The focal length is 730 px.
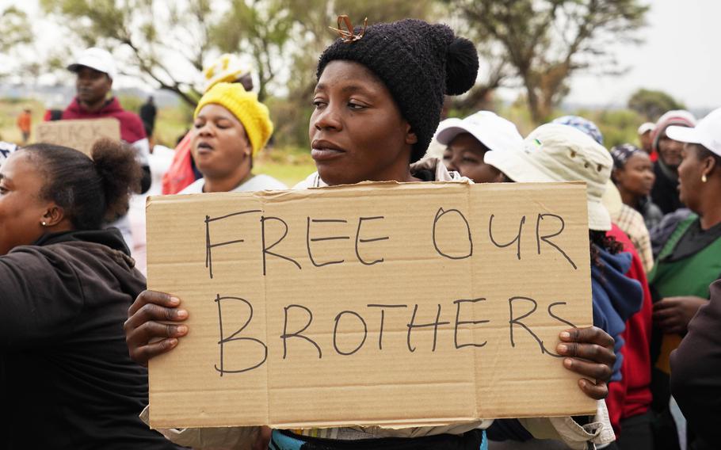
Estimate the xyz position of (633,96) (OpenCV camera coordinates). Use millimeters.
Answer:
(15205, -7172, 40531)

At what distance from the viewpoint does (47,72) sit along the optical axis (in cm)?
2377

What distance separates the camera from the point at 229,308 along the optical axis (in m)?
1.81

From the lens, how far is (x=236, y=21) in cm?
2744

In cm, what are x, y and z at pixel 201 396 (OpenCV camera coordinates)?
(-39, 42, 179)

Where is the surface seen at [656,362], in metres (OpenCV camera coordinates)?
(1.50, 0.70, 3.70)

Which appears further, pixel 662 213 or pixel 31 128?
pixel 31 128

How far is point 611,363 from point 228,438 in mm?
1058

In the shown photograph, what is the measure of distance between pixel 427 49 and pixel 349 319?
31.8 inches

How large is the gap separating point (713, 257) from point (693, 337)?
164 centimetres

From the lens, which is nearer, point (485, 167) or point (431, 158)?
point (431, 158)

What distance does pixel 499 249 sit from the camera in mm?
1826

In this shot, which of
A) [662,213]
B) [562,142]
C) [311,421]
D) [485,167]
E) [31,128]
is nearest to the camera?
[311,421]

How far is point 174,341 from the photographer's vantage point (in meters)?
1.78

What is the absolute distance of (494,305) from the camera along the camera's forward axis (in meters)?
1.81

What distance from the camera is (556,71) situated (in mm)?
30969

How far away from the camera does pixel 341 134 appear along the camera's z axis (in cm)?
192

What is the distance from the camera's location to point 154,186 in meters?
5.62

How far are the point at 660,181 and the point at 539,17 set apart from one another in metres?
26.1

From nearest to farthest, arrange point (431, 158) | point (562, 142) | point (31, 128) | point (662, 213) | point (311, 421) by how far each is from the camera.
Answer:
point (311, 421) → point (431, 158) → point (562, 142) → point (662, 213) → point (31, 128)

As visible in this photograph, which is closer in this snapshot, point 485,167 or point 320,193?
point 320,193

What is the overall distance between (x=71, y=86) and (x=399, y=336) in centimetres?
2096

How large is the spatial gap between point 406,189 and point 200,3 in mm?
27325
